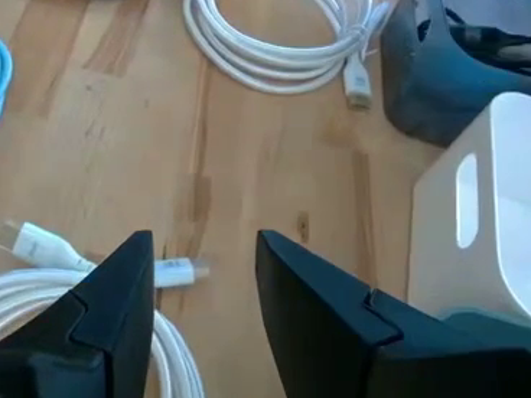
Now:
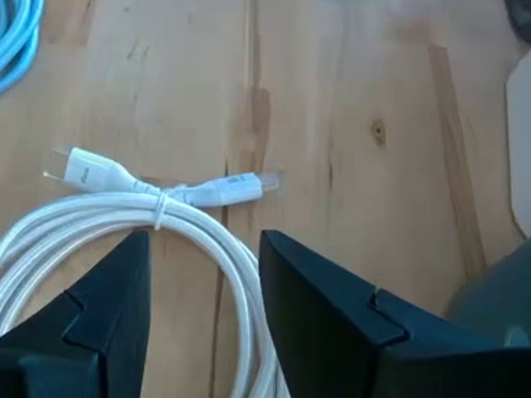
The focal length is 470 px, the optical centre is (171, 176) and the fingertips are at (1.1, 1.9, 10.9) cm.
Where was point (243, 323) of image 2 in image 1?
out of view
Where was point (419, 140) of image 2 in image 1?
[337, 237]
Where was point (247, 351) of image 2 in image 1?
out of view
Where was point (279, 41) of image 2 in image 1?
[224, 132]
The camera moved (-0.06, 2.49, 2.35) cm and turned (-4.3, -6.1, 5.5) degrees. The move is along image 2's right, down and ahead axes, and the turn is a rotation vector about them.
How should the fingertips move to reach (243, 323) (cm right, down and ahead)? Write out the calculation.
In image 1: out of view, so can't triangulate
Estimated depth ≈ 19.5 cm
Right of the camera = (x − centre x) × depth ÷ focal length = (243 − 171) × 19.5 ÷ 470 = 3.0 cm
Down from the camera = (y − centre y) × depth ÷ focal length = (323 − 176) × 19.5 ÷ 470 = 6.1 cm
From the fingertips = (right, down, depth) − fingertips = (3.0, 6.1, 19.5) − (1.1, 1.9, 10.9) = (1.9, 4.2, 8.6) cm
Between the fingers? no
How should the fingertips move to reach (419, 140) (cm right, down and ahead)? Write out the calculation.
In image 1: (337, 237)
Lens distortion: small
With the camera's turn undone = (337, 237) rotated by (4.3, 6.1, -5.5) degrees = (398, 184)
Disparity in y = 184 − 140 = 44 px
Pixels from centre = 184 − 176 = 8 px
Depth = (focal length × move down − pixels from centre × move ahead) ÷ disparity = (470 × 2.49 − 8 × 2.35) ÷ 44 = (1170.3 − 18.8) ÷ 44 = 1151.5 ÷ 44 = 26.2 cm
Right of the camera = (x − centre x) × depth ÷ focal length = (419 − 171) × 26.2 ÷ 470 = 13.8 cm
Down from the camera = (y − centre y) × depth ÷ focal length = (140 − 176) × 26.2 ÷ 470 = -2.0 cm
From the fingertips = (right, down, depth) − fingertips = (13.8, -2.0, 26.2) − (1.1, 1.9, 10.9) = (12.7, -3.9, 15.3) cm
Between the fingers? no
